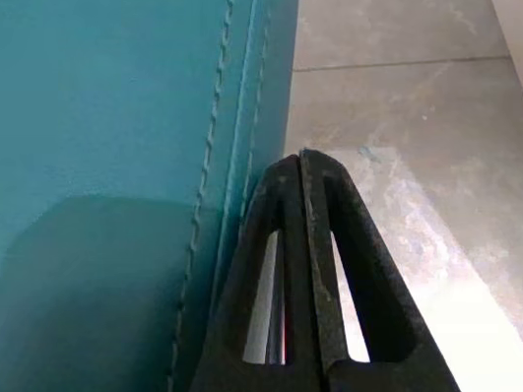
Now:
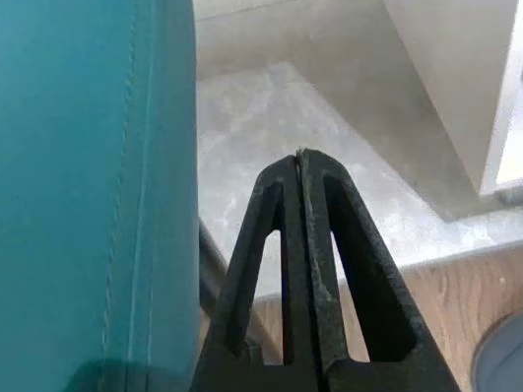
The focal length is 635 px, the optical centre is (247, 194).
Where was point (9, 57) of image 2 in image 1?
out of view
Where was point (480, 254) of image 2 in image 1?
out of view
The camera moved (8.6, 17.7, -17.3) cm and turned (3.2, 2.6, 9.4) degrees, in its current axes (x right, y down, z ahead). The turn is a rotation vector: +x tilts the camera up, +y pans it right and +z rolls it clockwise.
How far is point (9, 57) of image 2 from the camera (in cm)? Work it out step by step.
Match in image 1: out of view, so can't triangulate
Estimated depth ≈ 19.1 cm
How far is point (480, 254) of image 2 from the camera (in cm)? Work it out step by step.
Match in image 1: out of view, so can't triangulate
Estimated depth ≈ 80.7 cm
